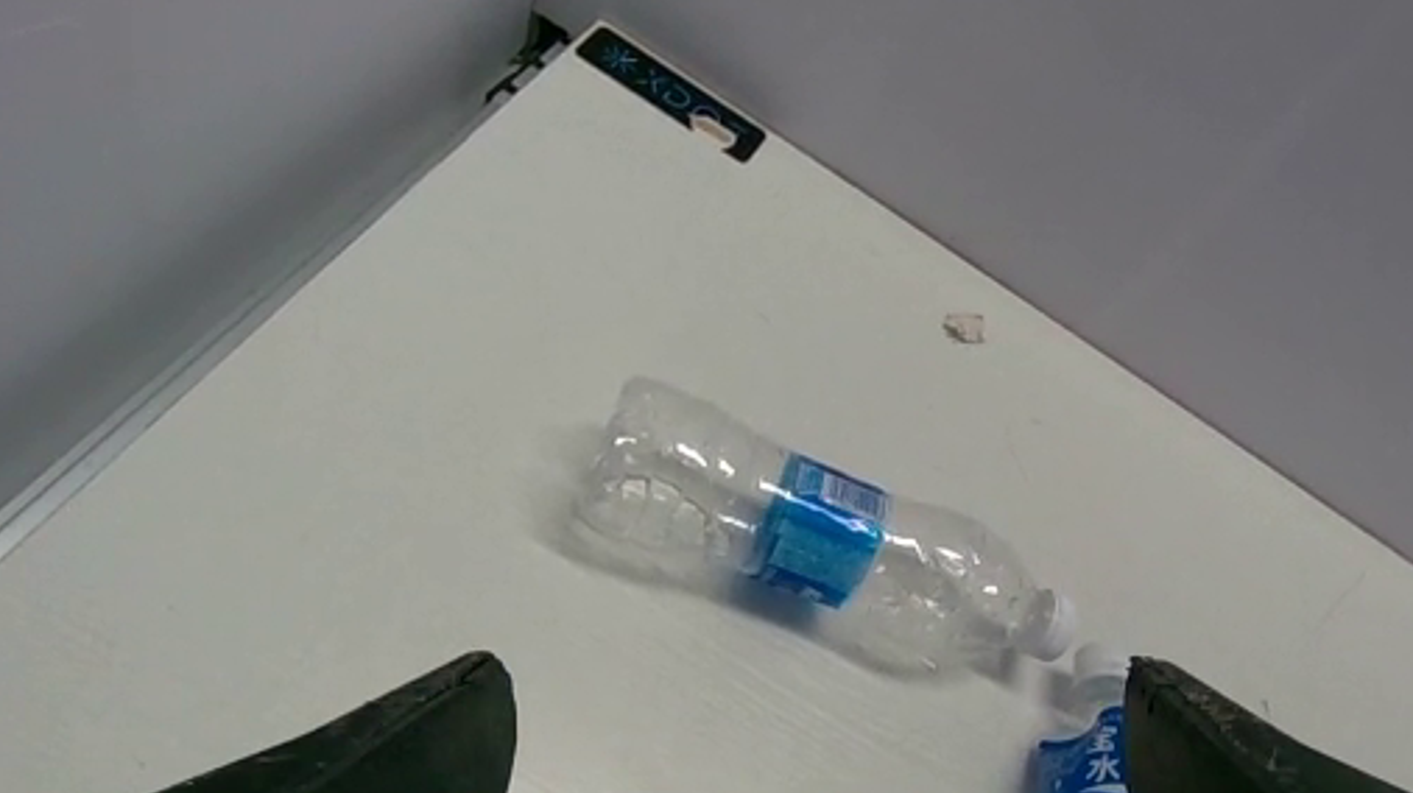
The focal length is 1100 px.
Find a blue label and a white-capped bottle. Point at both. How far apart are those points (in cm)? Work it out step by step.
Blue label: pixel (822, 531), depth ≈ 45.3 cm
White-capped bottle: pixel (691, 490), depth ≈ 46.0 cm
Offset across the image ≈ 5.8 cm
Depth offset = 46.0 − 45.3 = 0.7 cm
Total distance = √(offset across the image² + depth offset²) = √(5.8² + 0.7²) = 5.8 cm
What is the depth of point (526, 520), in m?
0.46
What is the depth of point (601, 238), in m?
0.55
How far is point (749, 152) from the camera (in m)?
0.62
